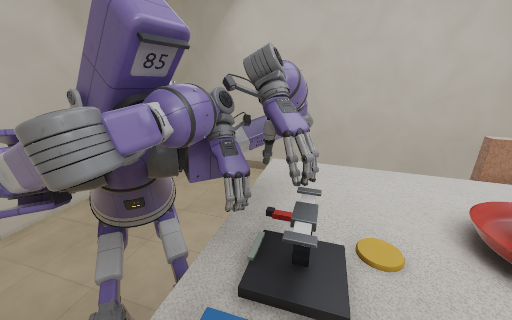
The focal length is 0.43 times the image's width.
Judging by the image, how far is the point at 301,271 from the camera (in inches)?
15.73

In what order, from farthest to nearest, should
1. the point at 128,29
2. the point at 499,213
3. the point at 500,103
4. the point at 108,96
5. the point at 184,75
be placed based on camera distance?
the point at 184,75 → the point at 500,103 → the point at 499,213 → the point at 108,96 → the point at 128,29

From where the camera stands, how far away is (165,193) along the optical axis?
789mm

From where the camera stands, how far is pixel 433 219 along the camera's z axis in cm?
60.0

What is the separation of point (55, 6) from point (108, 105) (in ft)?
6.909

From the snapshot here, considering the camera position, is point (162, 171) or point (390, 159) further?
point (390, 159)

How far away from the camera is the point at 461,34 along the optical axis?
2.001m

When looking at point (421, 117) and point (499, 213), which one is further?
point (421, 117)

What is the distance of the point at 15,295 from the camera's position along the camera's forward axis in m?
1.182

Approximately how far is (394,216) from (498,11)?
2.481 m

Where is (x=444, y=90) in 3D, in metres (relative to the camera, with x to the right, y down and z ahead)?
(1.766, -0.651, 2.156)

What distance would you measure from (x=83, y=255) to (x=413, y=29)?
3.153m

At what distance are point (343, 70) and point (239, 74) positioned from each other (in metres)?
1.137

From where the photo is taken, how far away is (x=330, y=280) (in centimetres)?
38.2

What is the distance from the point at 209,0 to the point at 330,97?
169.9cm

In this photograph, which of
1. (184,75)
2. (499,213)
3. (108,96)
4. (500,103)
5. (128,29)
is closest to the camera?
(128,29)

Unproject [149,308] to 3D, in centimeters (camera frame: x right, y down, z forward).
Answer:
(-52.2, 72.8, 112.8)

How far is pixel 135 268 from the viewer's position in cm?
136.4

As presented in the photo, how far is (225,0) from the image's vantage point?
97.59 inches

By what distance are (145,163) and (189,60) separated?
2.624m

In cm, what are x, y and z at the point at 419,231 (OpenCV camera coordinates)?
(39.1, 17.1, 55.0)

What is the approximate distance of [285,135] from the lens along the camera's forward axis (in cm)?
39.8

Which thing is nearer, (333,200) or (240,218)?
(240,218)
